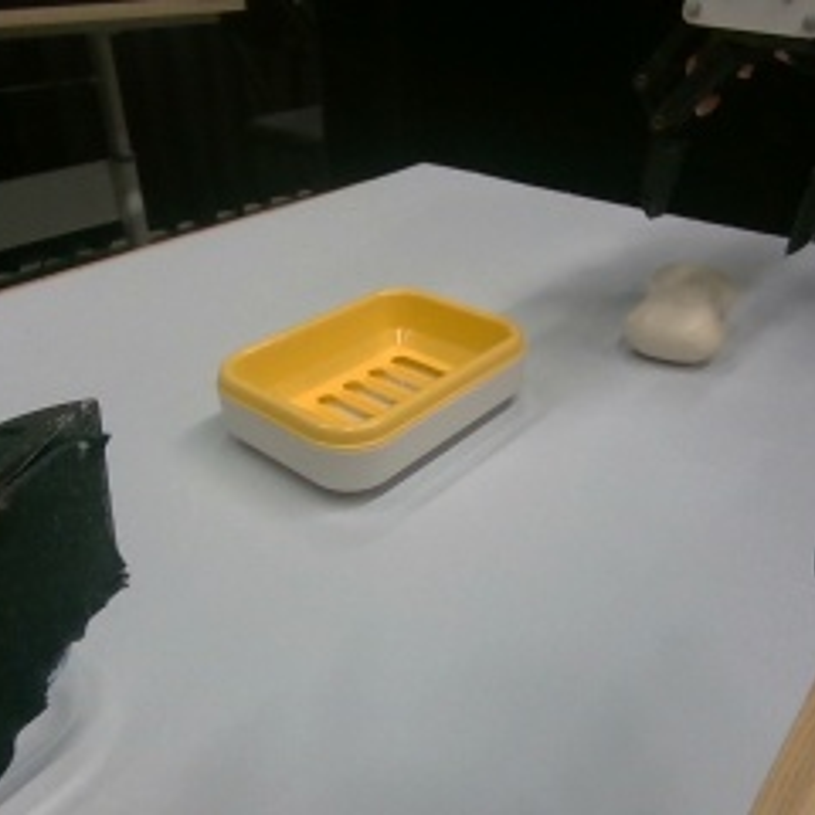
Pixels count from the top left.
Question: What would you say the width of the yellow soap dish is?
Answer: around 13.5 cm

Question: how far away is the yellow soap dish from the camera in this shot
Answer: around 35.1 cm

